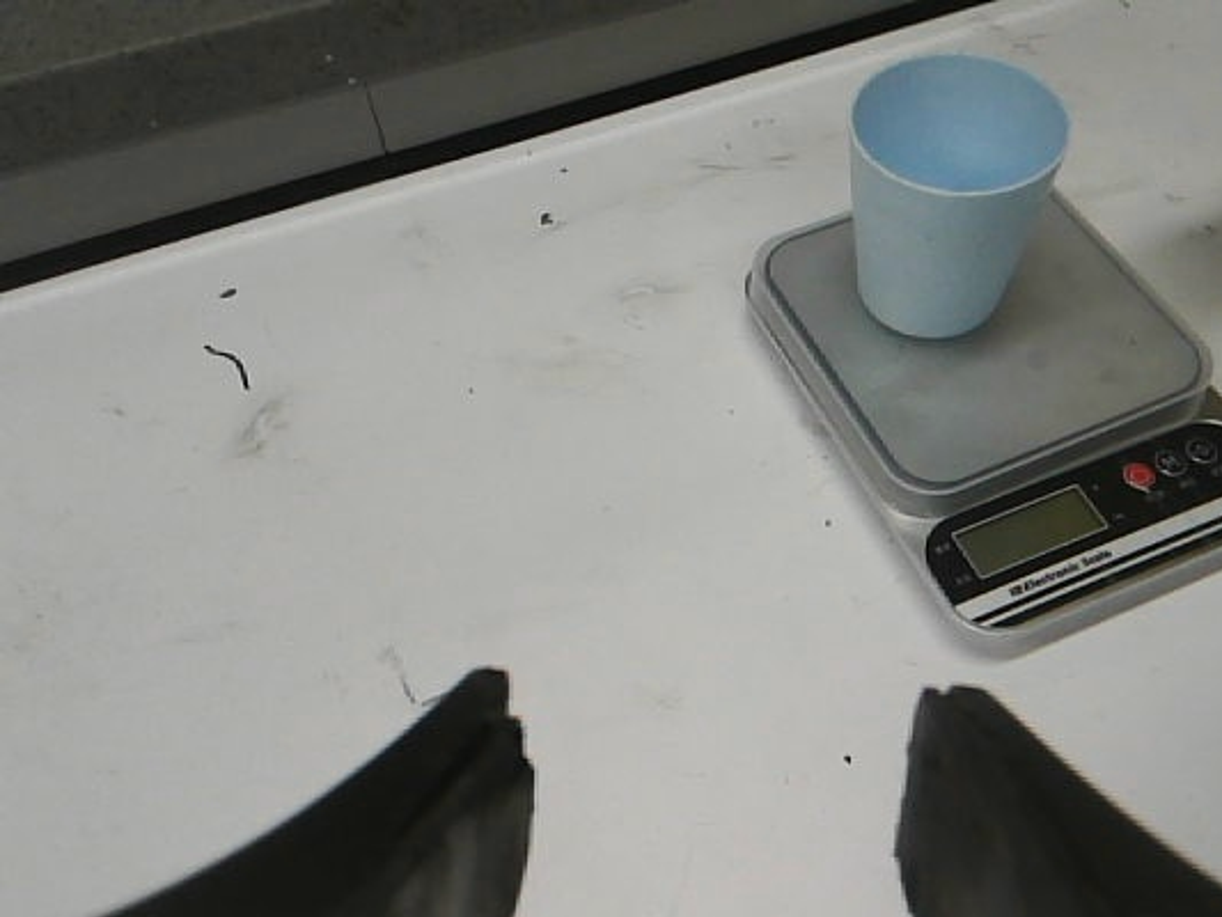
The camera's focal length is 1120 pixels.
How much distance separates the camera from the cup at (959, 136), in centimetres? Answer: 42.2 centimetres
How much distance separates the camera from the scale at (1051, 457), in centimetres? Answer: 41.6 centimetres
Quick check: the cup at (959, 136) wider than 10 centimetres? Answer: No
